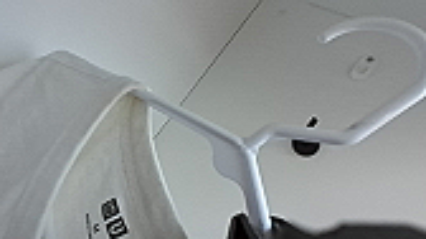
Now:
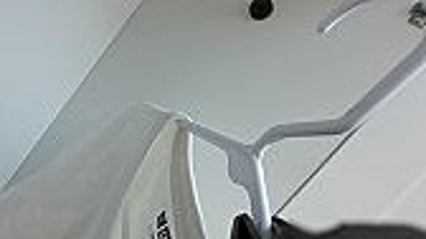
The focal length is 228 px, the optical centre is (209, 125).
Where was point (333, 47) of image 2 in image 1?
[325, 147]
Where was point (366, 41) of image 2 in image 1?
[359, 144]
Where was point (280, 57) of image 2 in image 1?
[272, 155]
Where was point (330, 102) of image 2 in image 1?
[328, 209]
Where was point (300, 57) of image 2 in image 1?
[292, 156]
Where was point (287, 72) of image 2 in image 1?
[281, 171]
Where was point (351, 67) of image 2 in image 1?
[346, 170]
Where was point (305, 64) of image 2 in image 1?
[298, 164]
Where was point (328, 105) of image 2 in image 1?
[326, 211]
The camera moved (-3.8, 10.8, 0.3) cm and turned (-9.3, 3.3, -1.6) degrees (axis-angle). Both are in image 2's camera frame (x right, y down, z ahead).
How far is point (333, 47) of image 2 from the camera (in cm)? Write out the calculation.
In image 1: (325, 147)
Lens distortion: small
With the camera's turn undone = (325, 147) rotated by (9.3, -3.3, 1.6) degrees = (308, 113)
Shift in y = 113 - 47 = 66 px
Pixels from centre = 113 - 125 = -12 px
Depth = (focal length * move down - pixels from centre * move ahead) / shift = (228 * 10.8 - (-12) * 0.3) / 66 = (2462.4 - (-3.6)) / 66 = 2466 / 66 = 37.4 cm
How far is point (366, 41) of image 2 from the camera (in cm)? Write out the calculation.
In image 1: (359, 144)
Lens distortion: small
With the camera's turn undone = (359, 144) rotated by (9.3, -3.3, 1.6) degrees = (341, 111)
Shift in y = 111 - 41 = 70 px
Pixels from centre = 111 - 125 = -14 px
Depth = (focal length * move down - pixels from centre * move ahead) / shift = (228 * 10.8 - (-14) * 0.3) / 70 = (2462.4 - (-4.2)) / 70 = 2466.6 / 70 = 35.2 cm
